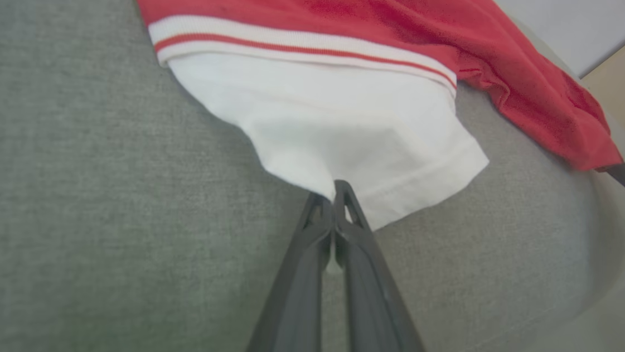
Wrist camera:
Query: How far apart, point to point, are the surface at (569, 189) and the surface at (408, 123), in m? Answer in JSON.
Result: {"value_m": 0.189}
Query: I want to know how far the surface at (414, 284) is from the camera. Measure in m. Answer in JSON.
Result: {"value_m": 0.115}
Query: The surface at (218, 25) and the surface at (569, 189): which is further from the camera? Answer in JSON.
Result: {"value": "surface at (569, 189)"}
Query: Quick check: how far is the surface at (218, 25) from the surface at (449, 330), in m? Answer in JSON.
Result: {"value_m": 0.167}
Query: For this image, determine the depth of the surface at (449, 330). Measure in m. Answer in JSON.
Result: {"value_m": 0.115}
Query: How much distance separates the camera from the surface at (539, 246), in m? Answer in JSON.
Result: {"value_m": 0.163}
